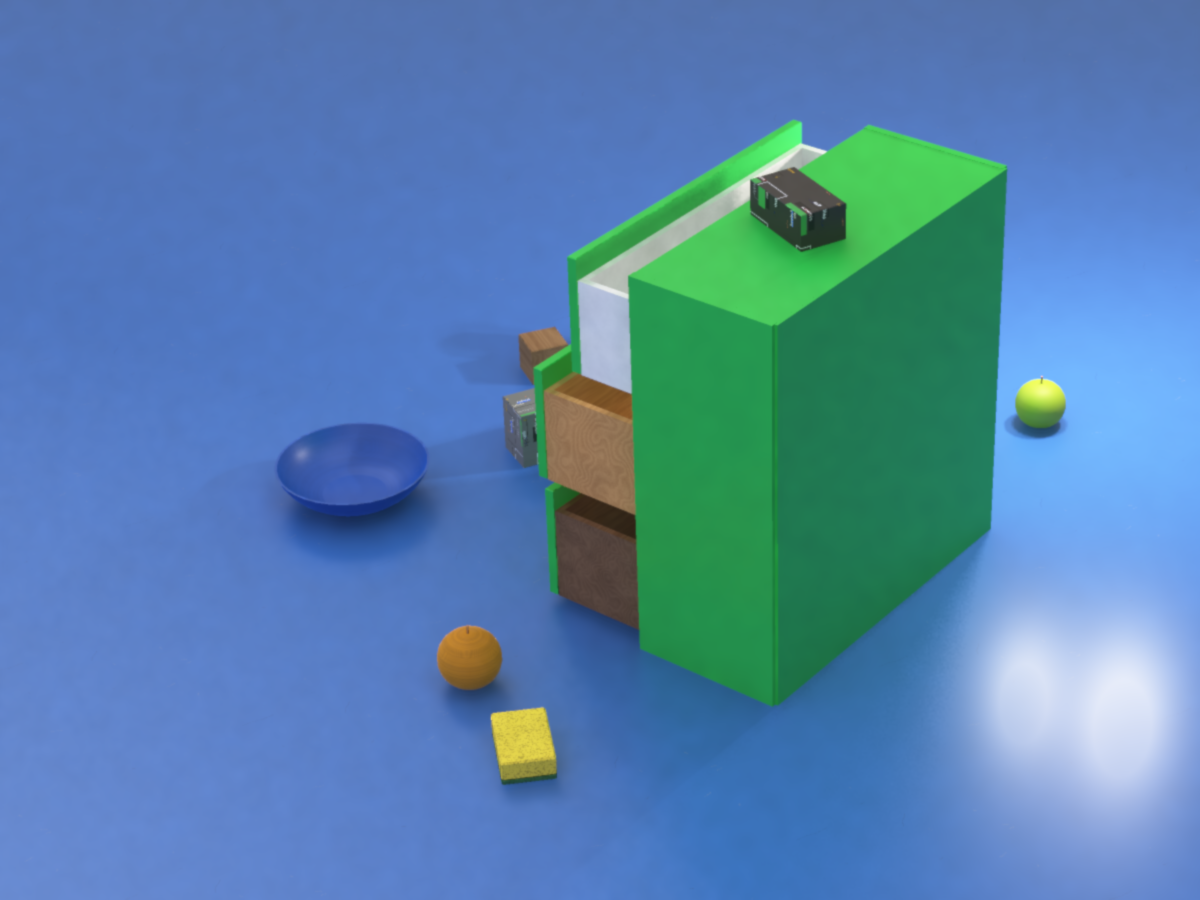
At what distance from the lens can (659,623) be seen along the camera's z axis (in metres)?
3.255

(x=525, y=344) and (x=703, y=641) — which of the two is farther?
(x=525, y=344)

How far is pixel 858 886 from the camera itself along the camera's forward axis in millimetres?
2930

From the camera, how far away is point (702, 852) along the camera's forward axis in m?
2.984

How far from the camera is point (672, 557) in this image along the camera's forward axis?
3.192m

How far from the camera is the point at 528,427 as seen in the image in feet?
11.842

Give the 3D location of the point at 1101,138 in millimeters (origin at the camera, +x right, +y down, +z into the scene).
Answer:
(769, -478, 4392)

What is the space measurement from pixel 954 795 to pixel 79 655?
40.41 inches

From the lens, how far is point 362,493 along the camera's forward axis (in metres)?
3.592

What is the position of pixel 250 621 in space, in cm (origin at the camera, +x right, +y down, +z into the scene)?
(-41.1, 20.2, 336.9)

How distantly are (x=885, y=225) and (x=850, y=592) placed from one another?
0.427 m

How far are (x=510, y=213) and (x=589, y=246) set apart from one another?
1130 mm

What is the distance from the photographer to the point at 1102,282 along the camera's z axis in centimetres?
400.3

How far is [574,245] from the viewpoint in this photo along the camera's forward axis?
13.618 ft

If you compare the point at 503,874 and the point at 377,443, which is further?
the point at 377,443

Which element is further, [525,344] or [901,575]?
[525,344]

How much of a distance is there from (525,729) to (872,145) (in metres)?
0.782

